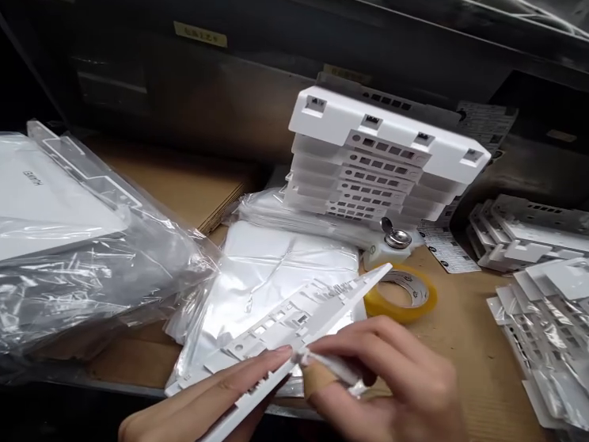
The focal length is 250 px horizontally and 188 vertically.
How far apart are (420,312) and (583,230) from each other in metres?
0.477

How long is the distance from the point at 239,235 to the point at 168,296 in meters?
0.168

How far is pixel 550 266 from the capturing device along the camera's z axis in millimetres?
275

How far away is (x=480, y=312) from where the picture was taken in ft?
1.170

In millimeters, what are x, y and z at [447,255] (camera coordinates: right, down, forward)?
(326, 94, 473)

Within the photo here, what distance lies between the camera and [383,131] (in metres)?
0.272

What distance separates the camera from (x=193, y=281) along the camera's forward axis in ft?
1.000

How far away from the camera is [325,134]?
0.286 metres

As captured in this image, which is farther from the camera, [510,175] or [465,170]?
[510,175]

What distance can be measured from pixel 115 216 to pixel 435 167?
318 mm

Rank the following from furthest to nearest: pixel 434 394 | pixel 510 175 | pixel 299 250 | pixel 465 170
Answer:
pixel 510 175, pixel 299 250, pixel 465 170, pixel 434 394

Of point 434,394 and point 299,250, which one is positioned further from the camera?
point 299,250

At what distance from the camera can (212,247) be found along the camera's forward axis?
417 mm

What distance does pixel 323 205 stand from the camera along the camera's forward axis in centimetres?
40.6

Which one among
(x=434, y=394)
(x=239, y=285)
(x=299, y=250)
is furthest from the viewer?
(x=299, y=250)

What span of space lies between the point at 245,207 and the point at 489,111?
446 millimetres

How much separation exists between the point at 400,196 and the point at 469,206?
32.8 centimetres

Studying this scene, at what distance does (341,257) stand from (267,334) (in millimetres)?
192

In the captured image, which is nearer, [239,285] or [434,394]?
[434,394]

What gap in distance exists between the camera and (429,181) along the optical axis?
0.975 ft

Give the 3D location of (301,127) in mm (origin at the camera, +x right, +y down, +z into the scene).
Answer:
(10, -131, 287)

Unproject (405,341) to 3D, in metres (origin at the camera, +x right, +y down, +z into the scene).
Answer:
(0.068, 0.098, 0.133)

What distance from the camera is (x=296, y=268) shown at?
381mm
